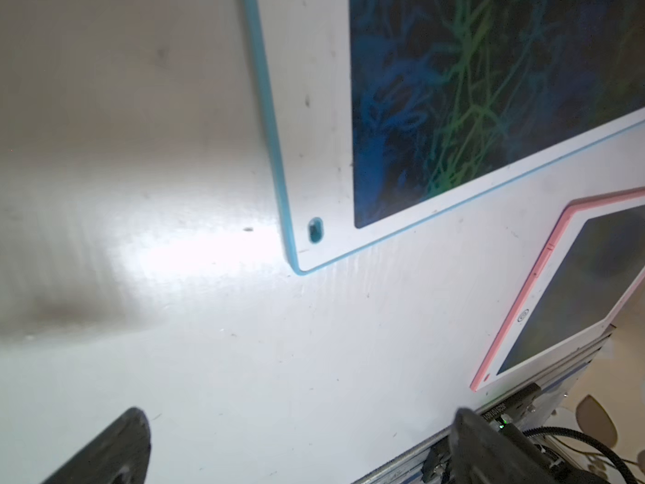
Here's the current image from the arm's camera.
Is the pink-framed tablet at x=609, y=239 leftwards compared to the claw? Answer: nope
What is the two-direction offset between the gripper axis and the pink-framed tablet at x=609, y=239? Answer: 28.5 centimeters to the right; 3.0 centimeters down
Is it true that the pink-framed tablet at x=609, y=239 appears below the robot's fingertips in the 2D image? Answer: nope
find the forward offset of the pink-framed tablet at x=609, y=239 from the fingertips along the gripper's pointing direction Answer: approx. 19.4 centimeters
